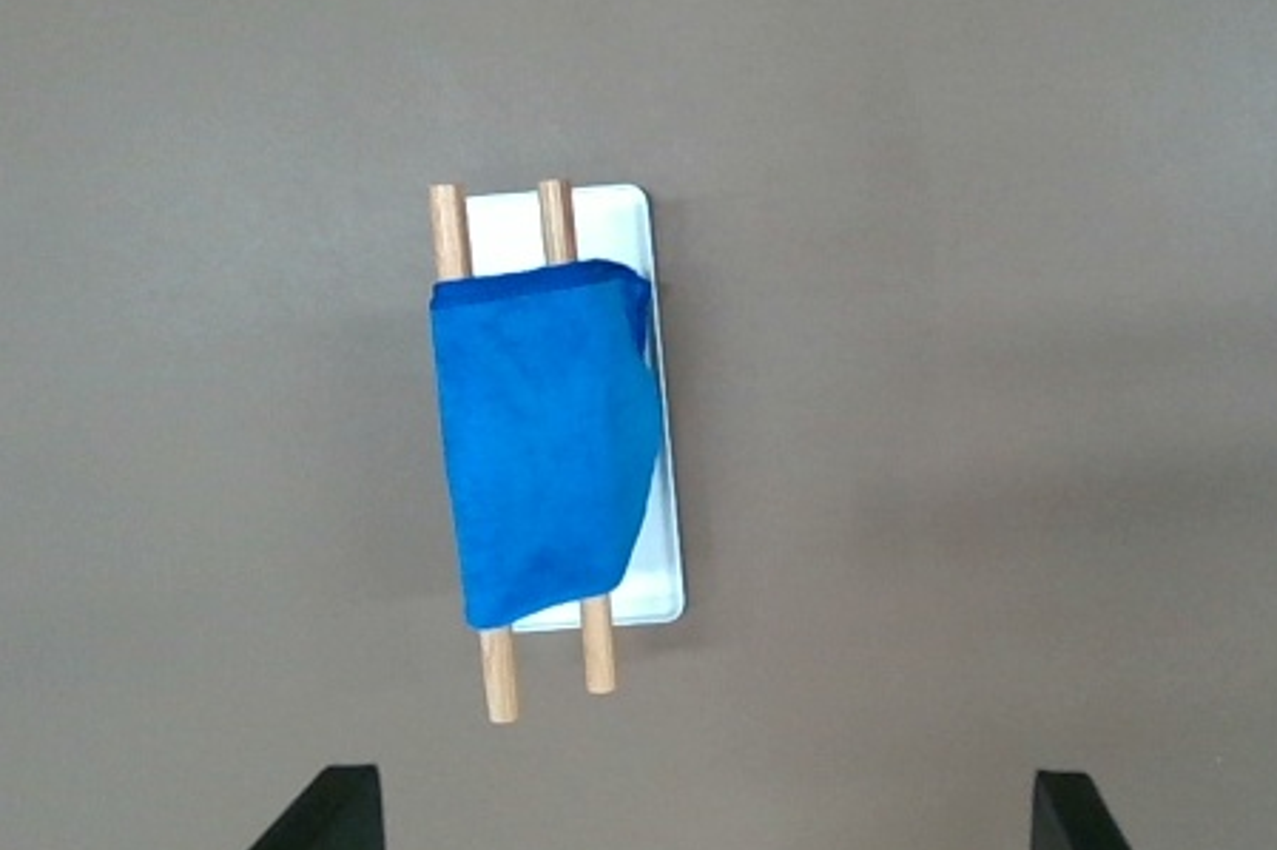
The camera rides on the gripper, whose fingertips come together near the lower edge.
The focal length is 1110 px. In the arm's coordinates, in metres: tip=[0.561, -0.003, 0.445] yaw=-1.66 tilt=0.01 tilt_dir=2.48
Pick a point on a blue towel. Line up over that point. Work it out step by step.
Blue towel: pixel (550, 393)
Going straight down, the gripper lands at: (765, 453)
Error right in the picture ≈ -0.091 m
Error up in the picture ≈ 0.044 m
Picture right, in the arm's axes = (cos(yaw), sin(yaw)) = (cos(-1.66), sin(-1.66)) = (-0.089, -0.996)
Picture up, in the arm's axes = (-sin(yaw), cos(yaw)) = (0.996, -0.089)
Move = error right × picture right + error up × picture up = -0.091 × (-0.089, -0.996) + 0.044 × (0.996, -0.089) = (0.052, 0.087) m
Goal = tip + move = (0.561, -0.003) + (0.052, 0.087) = (0.613, 0.084) m
Distance to move = √(0.052² + 0.087²) = 0.101 m
Already lined up (within 0.02 m)? 0.101 ≥ 0.02, so no
